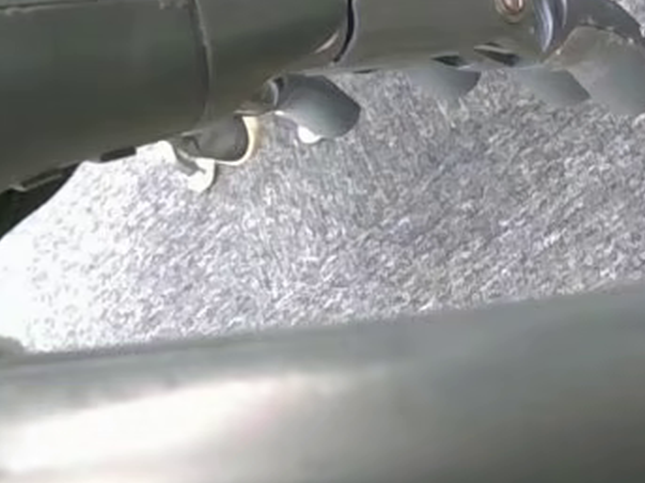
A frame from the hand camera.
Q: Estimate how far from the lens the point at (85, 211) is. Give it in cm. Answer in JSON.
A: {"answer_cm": 53.8}
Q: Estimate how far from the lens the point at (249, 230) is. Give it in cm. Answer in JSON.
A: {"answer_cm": 46.5}
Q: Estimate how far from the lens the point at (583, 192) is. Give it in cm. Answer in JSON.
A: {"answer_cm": 36.3}
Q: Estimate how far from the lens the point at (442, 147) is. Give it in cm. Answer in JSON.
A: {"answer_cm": 40.7}
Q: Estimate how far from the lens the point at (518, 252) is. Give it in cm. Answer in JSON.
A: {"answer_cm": 37.6}
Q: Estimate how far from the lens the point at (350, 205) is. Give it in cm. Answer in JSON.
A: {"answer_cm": 43.1}
